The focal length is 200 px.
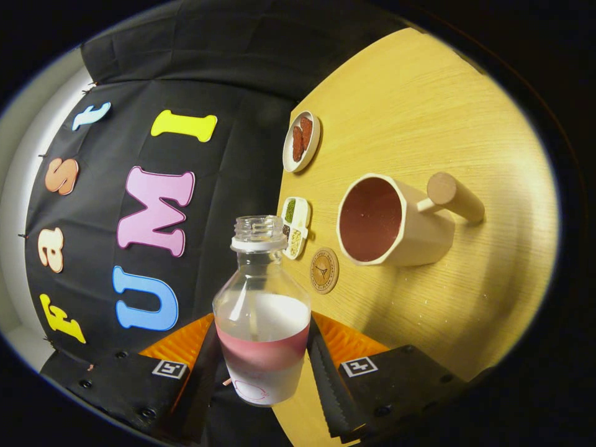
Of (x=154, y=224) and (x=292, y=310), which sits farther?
(x=154, y=224)

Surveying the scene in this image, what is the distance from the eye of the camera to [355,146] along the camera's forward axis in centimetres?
40.8

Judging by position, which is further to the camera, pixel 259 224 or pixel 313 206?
pixel 313 206

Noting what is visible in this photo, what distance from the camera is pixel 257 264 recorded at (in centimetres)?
10.9

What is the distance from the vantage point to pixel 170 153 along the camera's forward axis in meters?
0.645

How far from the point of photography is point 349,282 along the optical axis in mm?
344

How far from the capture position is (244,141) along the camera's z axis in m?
0.771

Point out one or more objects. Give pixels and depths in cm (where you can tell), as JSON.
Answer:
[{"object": "round wooden handle", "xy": [453, 196]}, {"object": "round dish", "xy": [301, 140], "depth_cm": 61.7}, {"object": "clear bottle", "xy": [261, 310]}, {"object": "small divided dish", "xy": [295, 227]}, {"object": "wooden table", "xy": [422, 112]}, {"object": "cream cup", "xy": [391, 223]}]

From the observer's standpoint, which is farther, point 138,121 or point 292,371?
point 138,121

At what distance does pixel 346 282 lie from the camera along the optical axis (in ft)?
1.157

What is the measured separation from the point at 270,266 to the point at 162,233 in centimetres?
68.8

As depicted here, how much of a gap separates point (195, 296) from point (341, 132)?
2.557 feet

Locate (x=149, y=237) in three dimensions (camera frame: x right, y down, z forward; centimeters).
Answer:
(-53.1, 5.4, 59.3)

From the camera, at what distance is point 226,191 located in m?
0.722

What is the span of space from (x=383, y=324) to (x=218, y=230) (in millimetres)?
632

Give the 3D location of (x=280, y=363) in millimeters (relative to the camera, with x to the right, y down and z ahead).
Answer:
(-7, 99, 97)

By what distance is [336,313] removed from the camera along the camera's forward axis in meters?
0.344

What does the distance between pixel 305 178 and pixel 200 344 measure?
557 millimetres
